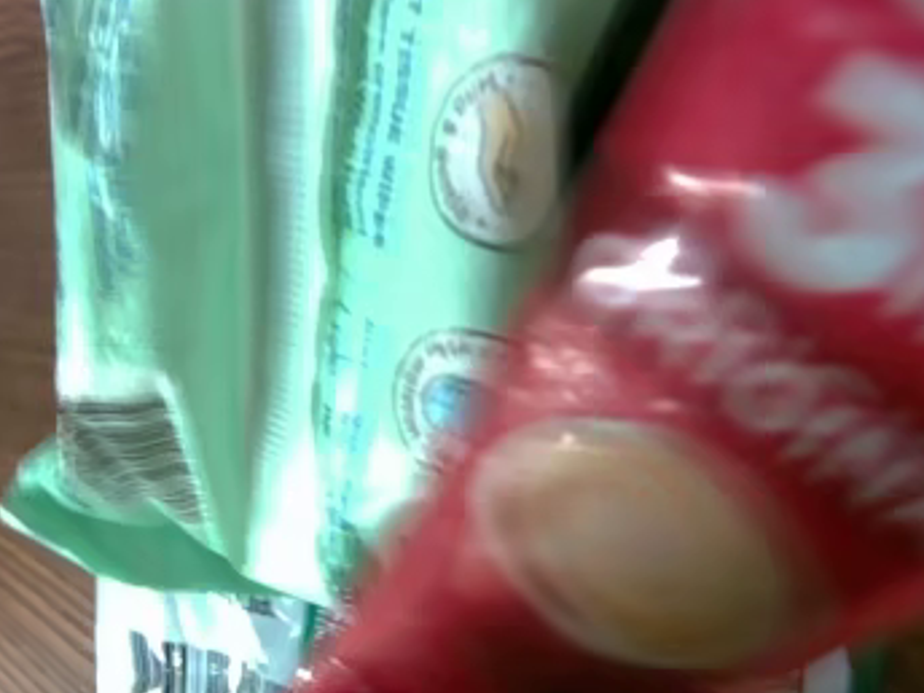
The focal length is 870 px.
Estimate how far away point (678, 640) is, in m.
0.065
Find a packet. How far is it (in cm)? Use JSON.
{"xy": [901, 326], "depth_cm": 5.1}
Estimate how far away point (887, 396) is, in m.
0.053
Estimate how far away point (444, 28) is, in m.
0.061
